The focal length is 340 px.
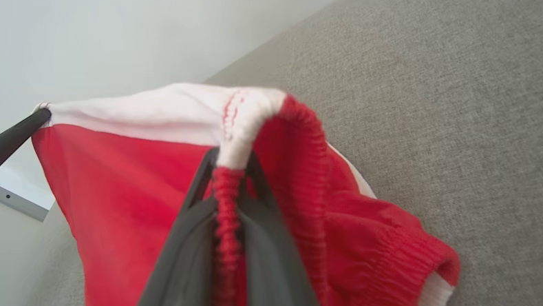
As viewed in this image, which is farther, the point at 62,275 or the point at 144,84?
the point at 144,84

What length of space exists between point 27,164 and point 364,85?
1.042 m

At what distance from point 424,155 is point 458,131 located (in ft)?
0.058

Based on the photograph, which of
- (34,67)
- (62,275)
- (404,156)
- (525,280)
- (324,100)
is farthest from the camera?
(34,67)

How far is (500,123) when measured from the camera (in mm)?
148

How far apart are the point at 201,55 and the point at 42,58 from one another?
0.323 metres

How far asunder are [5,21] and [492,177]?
0.720 metres

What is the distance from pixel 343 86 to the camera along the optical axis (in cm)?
21.5

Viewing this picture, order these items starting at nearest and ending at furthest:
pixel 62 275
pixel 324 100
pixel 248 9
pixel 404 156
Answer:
pixel 404 156 < pixel 324 100 < pixel 62 275 < pixel 248 9

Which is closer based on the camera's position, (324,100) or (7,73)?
(324,100)

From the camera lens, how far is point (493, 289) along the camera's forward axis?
0.124 metres

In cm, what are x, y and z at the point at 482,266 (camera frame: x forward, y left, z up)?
(12.9, -7.4, -4.0)

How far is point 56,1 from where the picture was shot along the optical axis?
0.491 metres

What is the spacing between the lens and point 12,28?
542mm

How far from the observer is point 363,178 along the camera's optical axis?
17.2 cm

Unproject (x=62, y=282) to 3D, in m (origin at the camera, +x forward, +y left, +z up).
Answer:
(0.325, 0.205, -0.129)

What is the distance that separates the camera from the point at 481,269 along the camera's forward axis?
129mm

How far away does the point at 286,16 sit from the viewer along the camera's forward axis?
483mm

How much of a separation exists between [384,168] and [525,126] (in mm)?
58

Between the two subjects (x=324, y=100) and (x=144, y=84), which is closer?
(x=324, y=100)

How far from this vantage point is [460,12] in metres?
0.193

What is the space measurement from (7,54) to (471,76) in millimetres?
755

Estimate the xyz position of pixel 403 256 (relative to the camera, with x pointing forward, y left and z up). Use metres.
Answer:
(0.125, -0.045, -0.036)
